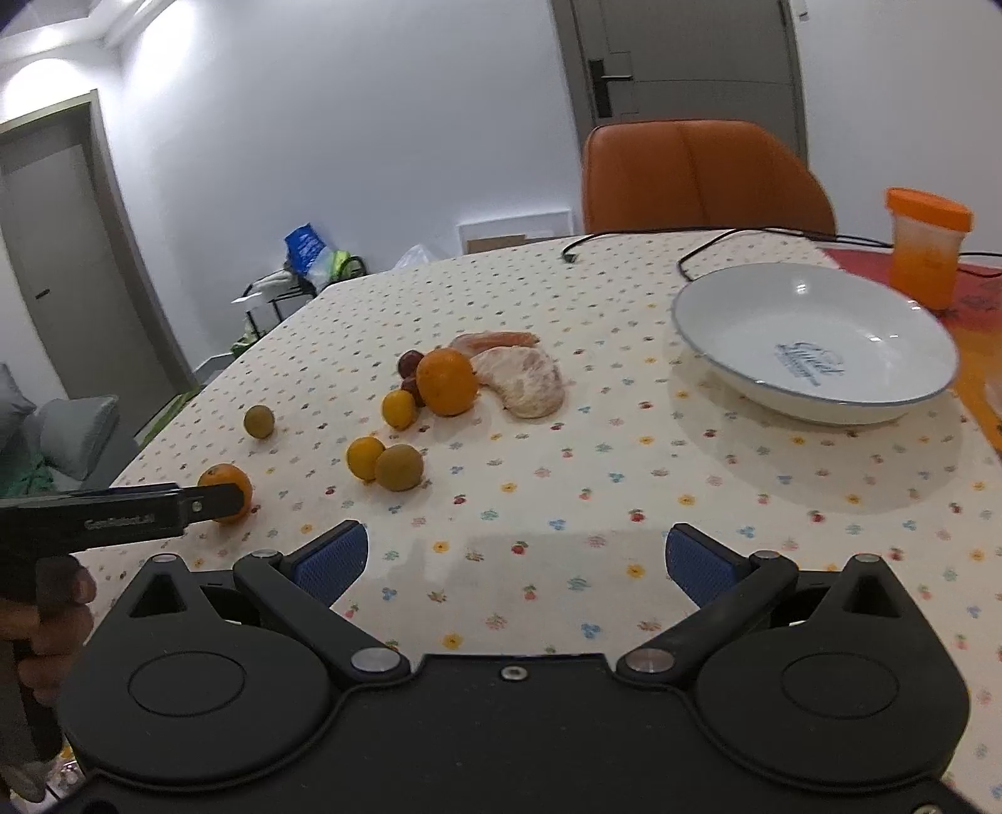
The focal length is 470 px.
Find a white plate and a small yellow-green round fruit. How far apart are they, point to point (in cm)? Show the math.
White plate: at (815, 343), depth ≈ 29.5 cm
Small yellow-green round fruit: at (401, 464), depth ≈ 25.2 cm
Offset in the image plane ≈ 29.7 cm
Depth offset = 29.5 − 25.2 = 4.3 cm
Total distance = √(offset in the image plane² + depth offset²) = √(29.7² + 4.3²) = 30.0 cm
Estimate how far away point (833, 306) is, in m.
0.312
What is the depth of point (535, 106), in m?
1.480
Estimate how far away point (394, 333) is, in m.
0.458
